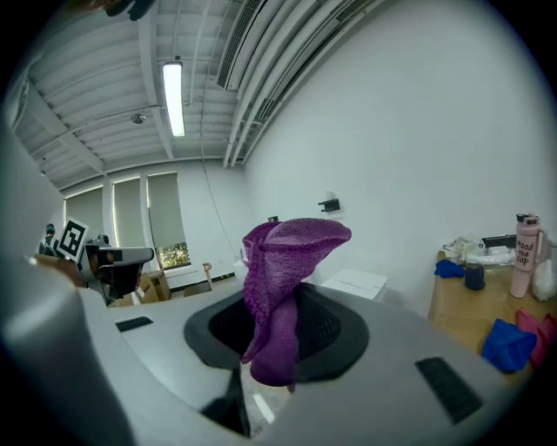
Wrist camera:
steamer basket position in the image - no steamer basket in this image
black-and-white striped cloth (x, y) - black-and-white striped cloth not found
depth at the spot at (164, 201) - 7.3 ft
